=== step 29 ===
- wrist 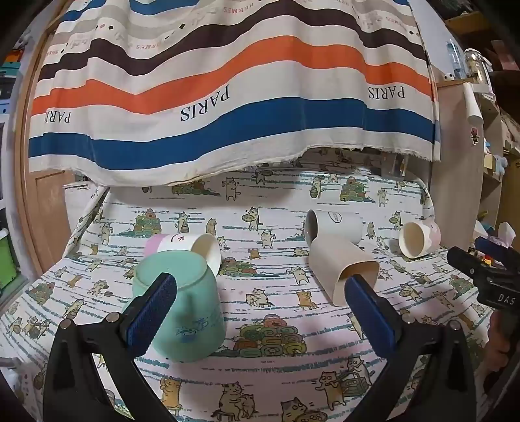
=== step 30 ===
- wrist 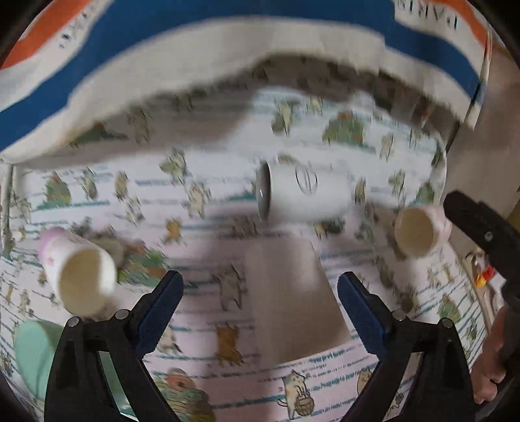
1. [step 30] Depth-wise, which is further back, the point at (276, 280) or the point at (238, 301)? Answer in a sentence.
The point at (238, 301) is deeper.
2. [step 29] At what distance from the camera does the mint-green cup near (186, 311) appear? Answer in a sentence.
Its depth is about 139 mm.
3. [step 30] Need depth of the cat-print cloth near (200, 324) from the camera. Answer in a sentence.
That's 168 mm.
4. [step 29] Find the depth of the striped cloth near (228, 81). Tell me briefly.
Depth: 314 mm.
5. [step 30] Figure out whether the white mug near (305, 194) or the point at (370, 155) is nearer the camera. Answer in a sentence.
The white mug near (305, 194) is the nearer one.
